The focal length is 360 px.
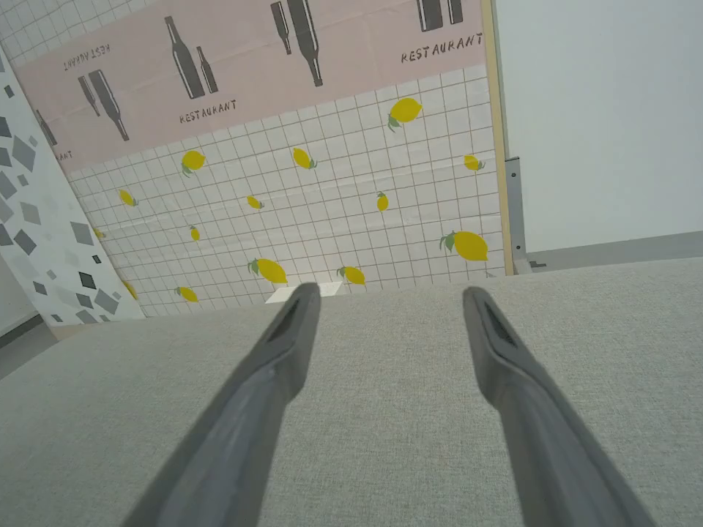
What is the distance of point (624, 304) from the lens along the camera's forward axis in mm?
320

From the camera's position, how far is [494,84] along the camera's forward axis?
74.2cm

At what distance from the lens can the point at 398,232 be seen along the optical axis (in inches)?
37.05

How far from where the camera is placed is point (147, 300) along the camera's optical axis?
1296 millimetres

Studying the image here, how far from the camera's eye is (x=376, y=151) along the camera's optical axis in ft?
2.850

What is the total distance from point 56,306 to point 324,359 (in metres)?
1.540

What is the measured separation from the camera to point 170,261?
1.186m

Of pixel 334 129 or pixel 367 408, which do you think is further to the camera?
pixel 334 129

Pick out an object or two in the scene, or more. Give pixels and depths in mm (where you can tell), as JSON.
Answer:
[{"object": "grey fabric bench", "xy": [641, 366], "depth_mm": 252}, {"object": "white wall", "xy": [641, 110], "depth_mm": 823}, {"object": "pink band", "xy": [240, 58]}, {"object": "grey-speckled panel", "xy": [5, 184], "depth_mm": 1220}, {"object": "lemon-print panel", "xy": [349, 190], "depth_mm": 928}, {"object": "small white box", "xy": [328, 289]}]

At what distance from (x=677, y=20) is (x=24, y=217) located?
195.2 cm

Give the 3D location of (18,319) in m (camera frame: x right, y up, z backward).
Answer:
(-1.569, -0.265, -1.773)

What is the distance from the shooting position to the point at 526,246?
1.044 metres

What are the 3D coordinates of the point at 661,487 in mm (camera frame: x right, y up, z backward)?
(168, -122, -178)

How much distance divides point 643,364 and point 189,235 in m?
1.128

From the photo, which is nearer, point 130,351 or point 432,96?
point 130,351

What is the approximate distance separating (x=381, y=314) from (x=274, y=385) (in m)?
0.343

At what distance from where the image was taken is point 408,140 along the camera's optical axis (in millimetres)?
838

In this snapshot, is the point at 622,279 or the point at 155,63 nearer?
the point at 622,279
